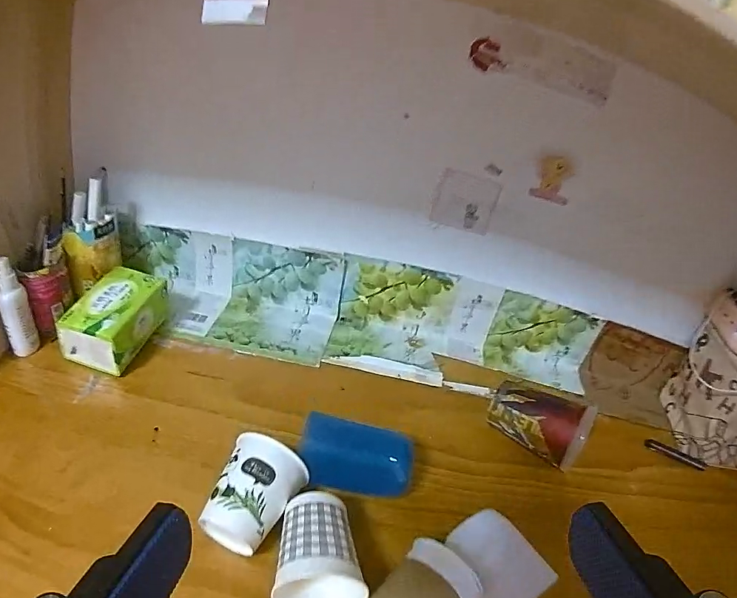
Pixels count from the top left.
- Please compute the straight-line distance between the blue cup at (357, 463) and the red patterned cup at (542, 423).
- Approximately 204 mm
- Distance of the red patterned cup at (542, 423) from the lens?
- Approximately 440 mm
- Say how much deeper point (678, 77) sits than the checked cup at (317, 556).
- Approximately 123 mm
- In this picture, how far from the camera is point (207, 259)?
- Approximately 607 mm
